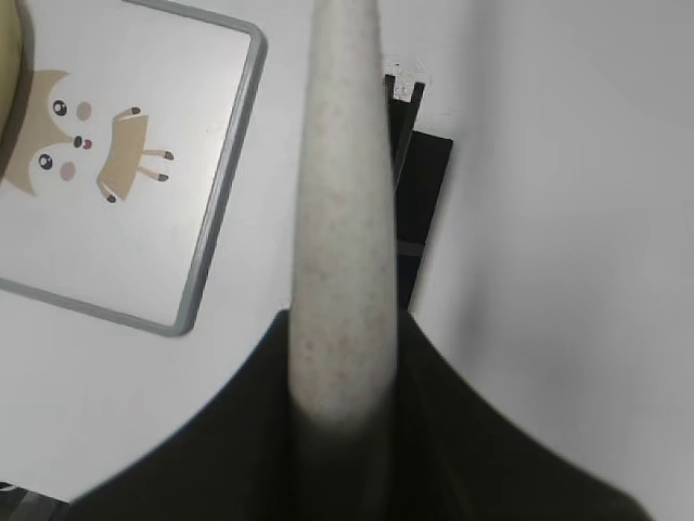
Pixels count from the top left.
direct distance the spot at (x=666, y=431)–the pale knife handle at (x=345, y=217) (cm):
36.2
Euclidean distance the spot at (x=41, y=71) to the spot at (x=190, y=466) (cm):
39.6
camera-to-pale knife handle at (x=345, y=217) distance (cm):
8.9
